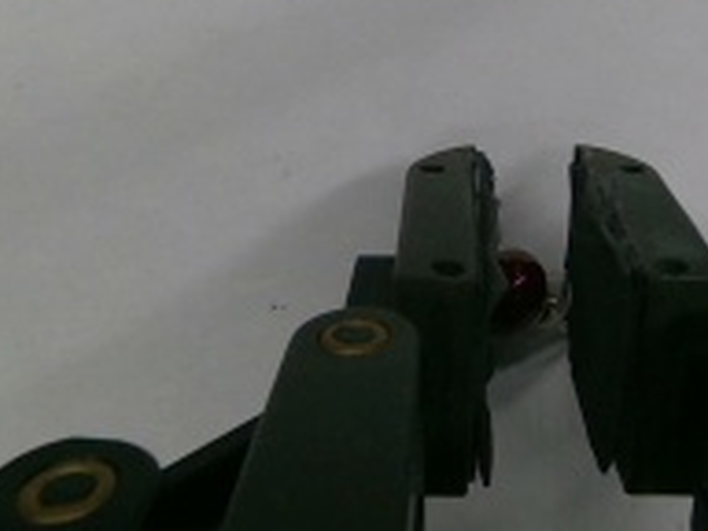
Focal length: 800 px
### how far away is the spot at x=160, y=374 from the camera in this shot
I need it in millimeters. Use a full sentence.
Along the camera's viewing axis, the spot at x=160, y=374 is 115 mm out.

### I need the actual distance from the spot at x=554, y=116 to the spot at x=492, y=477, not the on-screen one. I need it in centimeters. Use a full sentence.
Measured point to point, the spot at x=554, y=116 and the spot at x=492, y=477 are 5.1 cm apart.

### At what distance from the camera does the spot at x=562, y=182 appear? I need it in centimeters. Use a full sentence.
Seen from the camera, the spot at x=562, y=182 lies at a depth of 10.9 cm.

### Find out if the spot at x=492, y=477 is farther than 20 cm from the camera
nope

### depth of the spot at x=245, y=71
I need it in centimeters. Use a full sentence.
From where the picture was taken, the spot at x=245, y=71 is about 12.0 cm away.

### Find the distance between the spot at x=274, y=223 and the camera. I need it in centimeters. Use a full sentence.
Relative to the camera, the spot at x=274, y=223 sits at a depth of 11.6 cm.

